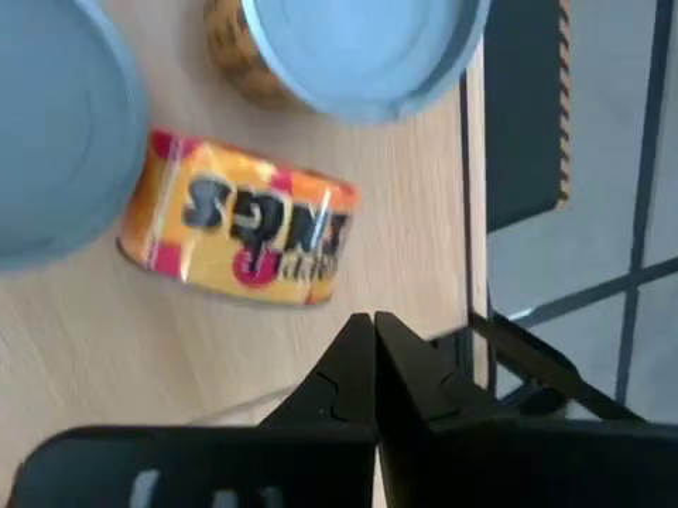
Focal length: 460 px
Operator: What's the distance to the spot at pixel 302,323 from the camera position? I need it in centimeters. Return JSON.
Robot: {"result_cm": 18.9}
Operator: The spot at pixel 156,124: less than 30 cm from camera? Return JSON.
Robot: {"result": true}
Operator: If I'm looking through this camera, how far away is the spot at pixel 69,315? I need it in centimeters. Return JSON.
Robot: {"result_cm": 15.2}
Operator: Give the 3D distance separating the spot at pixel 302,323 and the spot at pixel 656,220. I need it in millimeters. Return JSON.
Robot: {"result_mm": 1797}
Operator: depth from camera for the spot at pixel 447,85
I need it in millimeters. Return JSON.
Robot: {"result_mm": 119}
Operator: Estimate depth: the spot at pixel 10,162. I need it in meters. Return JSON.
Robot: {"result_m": 0.092}
